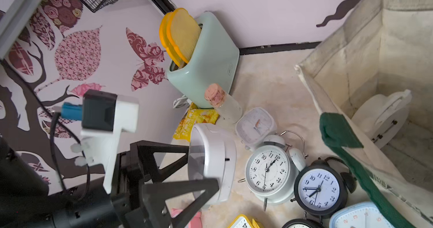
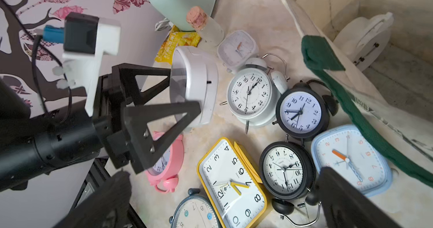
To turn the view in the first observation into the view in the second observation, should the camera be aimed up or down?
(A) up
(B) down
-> (B) down
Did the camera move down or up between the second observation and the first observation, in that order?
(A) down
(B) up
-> (B) up
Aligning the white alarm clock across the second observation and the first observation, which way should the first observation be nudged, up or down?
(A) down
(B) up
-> (B) up
